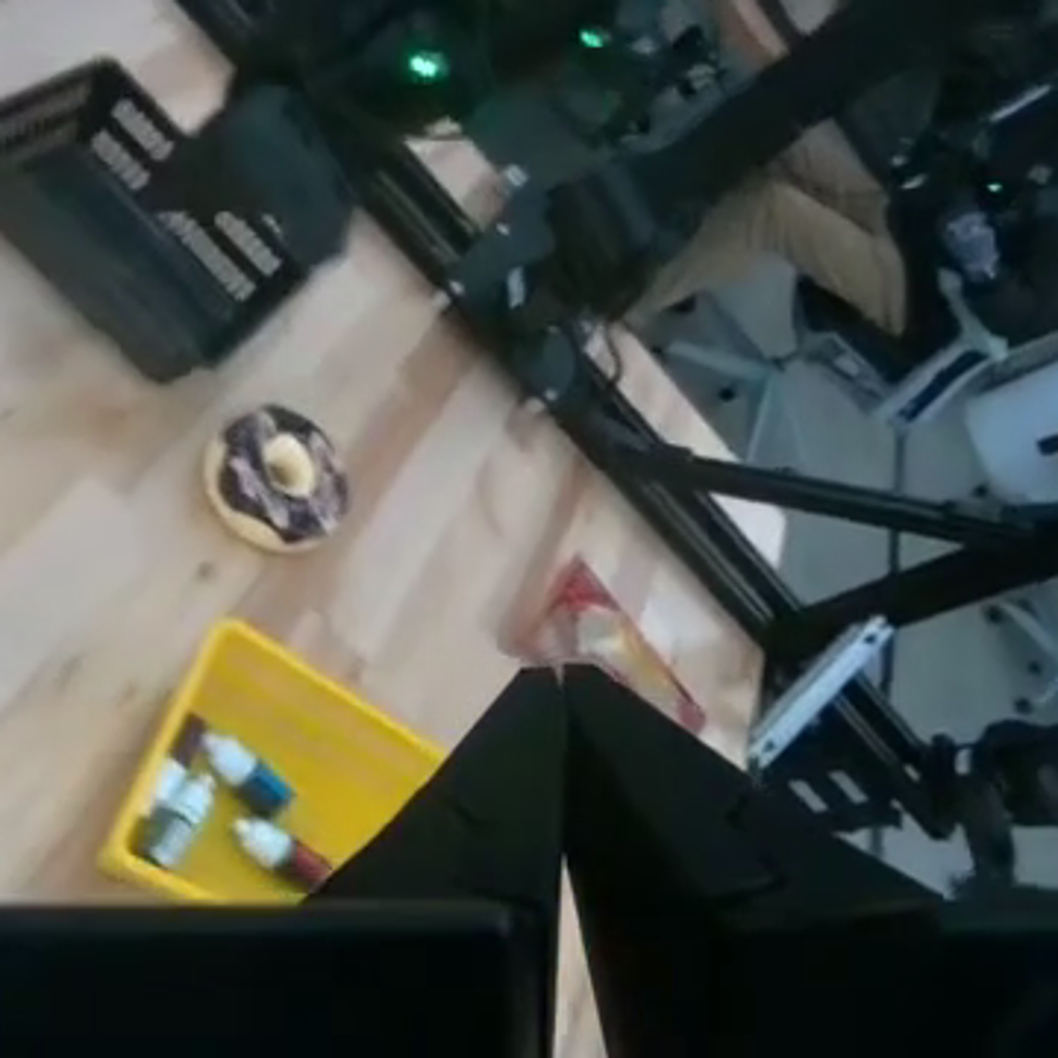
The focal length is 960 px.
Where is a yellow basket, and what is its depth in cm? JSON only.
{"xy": [345, 753], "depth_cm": 48.2}
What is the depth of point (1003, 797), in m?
0.860
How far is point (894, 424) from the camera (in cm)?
253.4
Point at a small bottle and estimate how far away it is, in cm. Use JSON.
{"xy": [242, 768], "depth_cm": 44.1}
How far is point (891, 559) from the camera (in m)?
3.475
